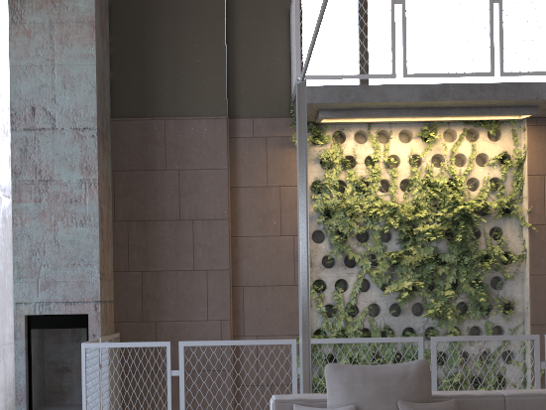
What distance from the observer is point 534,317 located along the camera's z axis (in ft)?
28.7

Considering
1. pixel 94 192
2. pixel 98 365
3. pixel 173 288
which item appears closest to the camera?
pixel 98 365

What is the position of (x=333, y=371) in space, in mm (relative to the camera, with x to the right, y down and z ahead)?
(316, 869, 4484)

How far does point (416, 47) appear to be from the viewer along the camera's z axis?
30.3 feet

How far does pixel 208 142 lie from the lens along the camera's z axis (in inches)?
345

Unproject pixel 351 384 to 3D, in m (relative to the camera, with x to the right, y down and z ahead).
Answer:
(0.40, 0.93, 4.43)

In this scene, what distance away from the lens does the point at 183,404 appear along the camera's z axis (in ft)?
21.5

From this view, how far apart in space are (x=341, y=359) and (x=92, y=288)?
2.68 m

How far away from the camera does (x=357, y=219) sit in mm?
8965

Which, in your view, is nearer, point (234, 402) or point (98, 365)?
point (98, 365)

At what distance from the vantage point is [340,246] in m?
8.94

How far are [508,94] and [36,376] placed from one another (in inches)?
199

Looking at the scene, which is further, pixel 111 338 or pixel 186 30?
pixel 186 30

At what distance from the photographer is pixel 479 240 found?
9.00m

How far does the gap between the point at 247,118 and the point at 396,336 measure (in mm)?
2679

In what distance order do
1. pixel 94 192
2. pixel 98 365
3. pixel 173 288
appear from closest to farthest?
pixel 98 365 < pixel 94 192 < pixel 173 288

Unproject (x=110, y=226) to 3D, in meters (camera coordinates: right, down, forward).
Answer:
(-1.60, 0.22, 8.52)

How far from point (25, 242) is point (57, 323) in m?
0.78

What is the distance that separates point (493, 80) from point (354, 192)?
1.85 meters

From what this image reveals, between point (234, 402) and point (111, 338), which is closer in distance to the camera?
point (111, 338)

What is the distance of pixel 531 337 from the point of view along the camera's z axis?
670cm

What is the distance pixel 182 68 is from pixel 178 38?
31 centimetres

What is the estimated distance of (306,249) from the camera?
5597 mm
